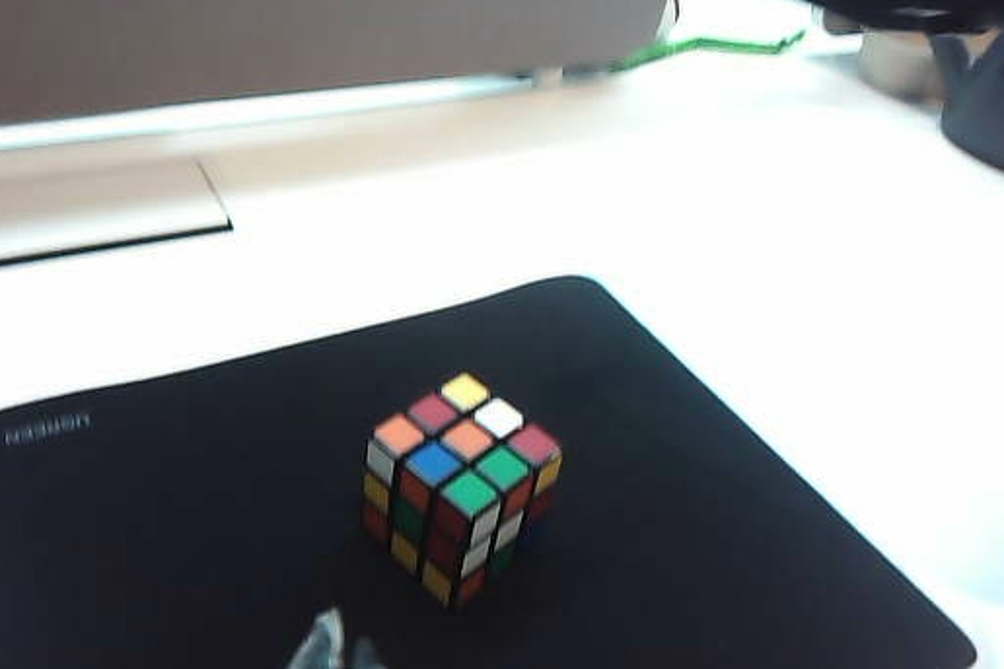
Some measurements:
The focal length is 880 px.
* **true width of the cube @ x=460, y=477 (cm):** 8
